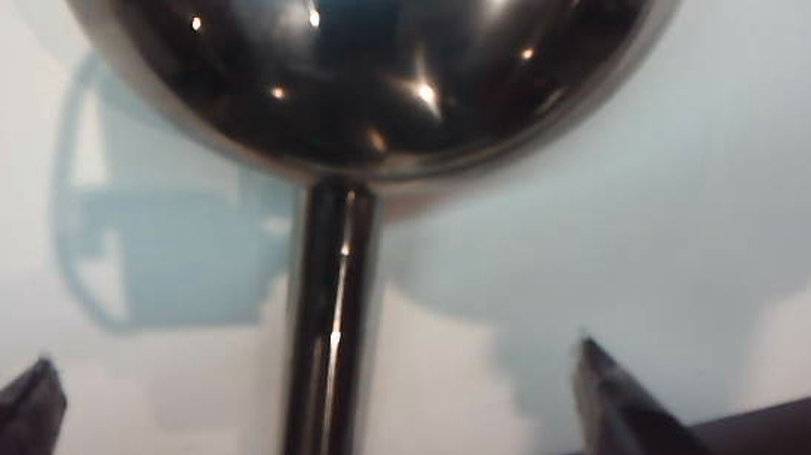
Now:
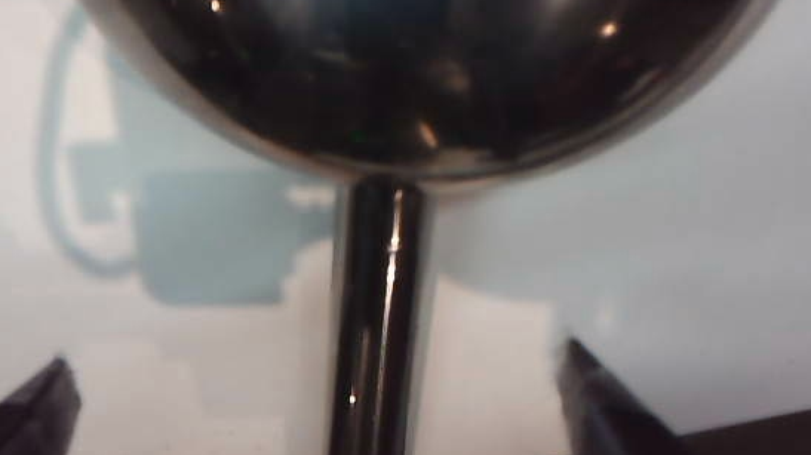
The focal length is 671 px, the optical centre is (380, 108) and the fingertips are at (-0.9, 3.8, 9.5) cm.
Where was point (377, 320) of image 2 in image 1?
[328, 325]
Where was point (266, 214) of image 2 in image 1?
[242, 242]
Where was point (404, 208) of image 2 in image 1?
[355, 209]
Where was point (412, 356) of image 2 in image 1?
[361, 360]
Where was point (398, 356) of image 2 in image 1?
[347, 359]
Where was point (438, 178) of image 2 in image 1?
[386, 179]
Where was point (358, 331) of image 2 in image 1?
[311, 337]
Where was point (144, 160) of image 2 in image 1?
[131, 186]
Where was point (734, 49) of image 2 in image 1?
[625, 74]
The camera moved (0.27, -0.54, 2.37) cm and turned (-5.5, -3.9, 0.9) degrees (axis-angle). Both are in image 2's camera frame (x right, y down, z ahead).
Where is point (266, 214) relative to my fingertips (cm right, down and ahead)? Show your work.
Same point in image 1: (242, 242)
Lens distortion: small
Corrected for the turn = (242, 242) rotated by (5.5, 3.9, -0.9) degrees = (292, 177)
Parallax in y = 177 − 214 = -37 px
Pixels from centre = 177 − 108 = 69 px
Depth = (focal length × move down − pixels from centre × move ahead) ÷ parallax = (671 × (-0.54) − 69 × 2.37) ÷ (-37) = (-362.34 − 163.53) ÷ (-37) = -525.87 ÷ (-37) = 14.2 cm
Right of the camera = (x − centre x) × depth ÷ focal length = (266 − 380) × 14.2 ÷ 671 = -2.4 cm
Down from the camera = (y − centre y) × depth ÷ focal length = (214 − 108) × 14.2 ÷ 671 = 2.2 cm
Offset = (right, down, depth) − fingertips = (-2.4, 2.2, 14.2) − (-0.9, 3.8, 9.5) = (-1.5, -1.6, 4.7) cm
Would the fingertips close on that exact spot? no
